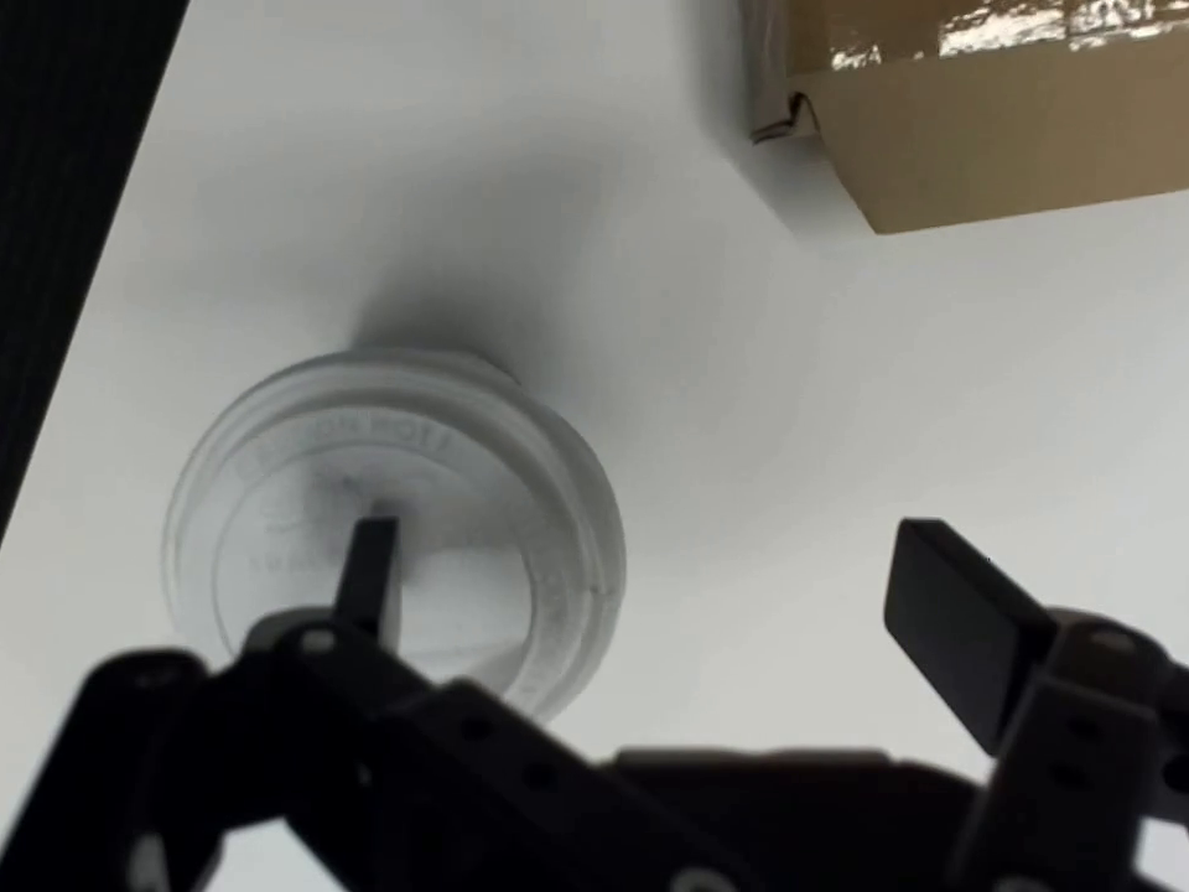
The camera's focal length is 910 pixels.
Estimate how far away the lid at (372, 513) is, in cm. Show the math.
True span ≈ 8.9 cm
Opposite edges: (178, 476), (623, 561)
Span in the image = √((623 − 178)² + (561 − 476)²) = 453 px
Depth = focal length × true span / span in the image = 910 × 8.9 / 453 = 17.9 cm
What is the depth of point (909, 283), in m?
0.276
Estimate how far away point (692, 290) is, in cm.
28.0
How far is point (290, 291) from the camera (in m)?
0.284
